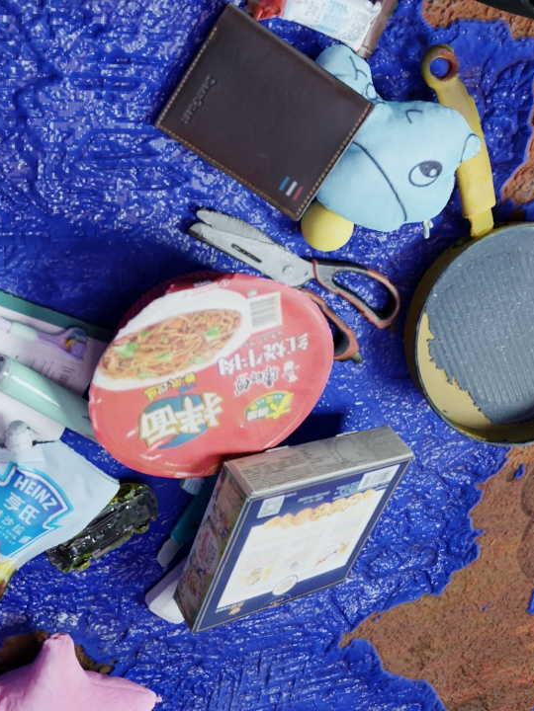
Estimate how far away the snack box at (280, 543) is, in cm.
79.8
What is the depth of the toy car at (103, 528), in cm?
77.2
